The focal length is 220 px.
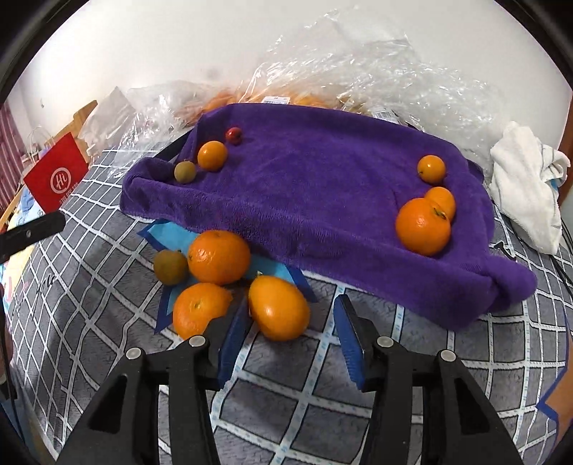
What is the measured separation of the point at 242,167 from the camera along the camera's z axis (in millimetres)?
222

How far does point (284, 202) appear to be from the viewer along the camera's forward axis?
0.186m

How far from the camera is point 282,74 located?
303mm

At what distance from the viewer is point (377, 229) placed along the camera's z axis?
16.2cm

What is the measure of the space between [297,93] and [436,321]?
1.184 feet

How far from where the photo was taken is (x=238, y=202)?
140 millimetres

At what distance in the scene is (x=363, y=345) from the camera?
0.074m

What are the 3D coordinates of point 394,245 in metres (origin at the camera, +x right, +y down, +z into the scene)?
(0.077, 0.001, 0.151)

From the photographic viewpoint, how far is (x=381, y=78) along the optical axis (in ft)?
0.845

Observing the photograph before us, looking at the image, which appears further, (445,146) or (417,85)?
(417,85)

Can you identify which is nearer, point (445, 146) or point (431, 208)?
point (431, 208)

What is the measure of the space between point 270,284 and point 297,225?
0.122 feet

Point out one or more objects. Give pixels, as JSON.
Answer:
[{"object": "crumpled white cloth", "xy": [526, 186]}]

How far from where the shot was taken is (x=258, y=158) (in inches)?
9.09

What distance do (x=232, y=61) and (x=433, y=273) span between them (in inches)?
20.38

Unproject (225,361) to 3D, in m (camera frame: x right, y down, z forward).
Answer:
(-0.024, 0.043, 0.071)

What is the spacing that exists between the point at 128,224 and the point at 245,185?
0.446 ft

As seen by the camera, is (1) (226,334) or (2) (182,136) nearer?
(1) (226,334)
